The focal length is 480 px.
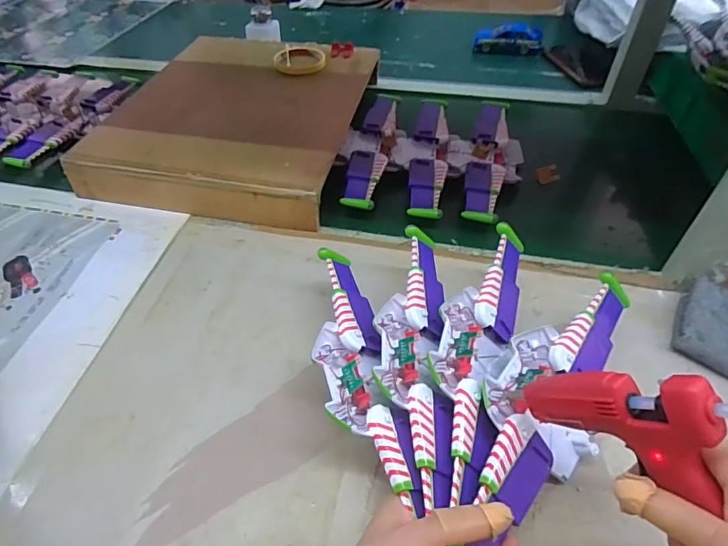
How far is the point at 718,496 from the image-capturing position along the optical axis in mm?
278

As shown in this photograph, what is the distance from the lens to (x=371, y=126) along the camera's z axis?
0.752m

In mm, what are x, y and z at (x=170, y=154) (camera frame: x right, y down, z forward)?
(-266, -162, 641)

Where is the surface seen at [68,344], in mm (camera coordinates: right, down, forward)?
(-312, 75, 484)

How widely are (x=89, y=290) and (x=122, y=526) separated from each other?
0.924 ft

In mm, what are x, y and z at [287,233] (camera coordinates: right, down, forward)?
(-100, -51, 615)

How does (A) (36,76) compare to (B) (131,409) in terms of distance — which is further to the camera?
(A) (36,76)

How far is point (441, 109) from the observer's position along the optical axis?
2.625ft

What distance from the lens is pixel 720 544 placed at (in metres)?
0.259

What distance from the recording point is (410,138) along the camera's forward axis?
2.463 ft

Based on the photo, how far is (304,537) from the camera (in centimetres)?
36.6

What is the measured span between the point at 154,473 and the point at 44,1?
1.518m

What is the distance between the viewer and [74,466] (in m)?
0.397

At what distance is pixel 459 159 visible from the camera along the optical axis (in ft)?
2.355

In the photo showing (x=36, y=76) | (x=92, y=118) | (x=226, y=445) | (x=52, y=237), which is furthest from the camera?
(x=36, y=76)

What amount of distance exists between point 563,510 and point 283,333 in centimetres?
29.6

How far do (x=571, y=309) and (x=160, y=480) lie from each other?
17.01 inches

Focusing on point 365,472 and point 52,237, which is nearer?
point 365,472

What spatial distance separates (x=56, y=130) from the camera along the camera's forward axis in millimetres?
748

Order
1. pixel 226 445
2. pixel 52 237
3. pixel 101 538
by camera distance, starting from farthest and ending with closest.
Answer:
1. pixel 52 237
2. pixel 226 445
3. pixel 101 538

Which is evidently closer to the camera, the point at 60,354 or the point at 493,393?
the point at 493,393

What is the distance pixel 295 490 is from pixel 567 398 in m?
0.223

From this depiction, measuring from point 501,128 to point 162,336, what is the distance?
22.36 inches
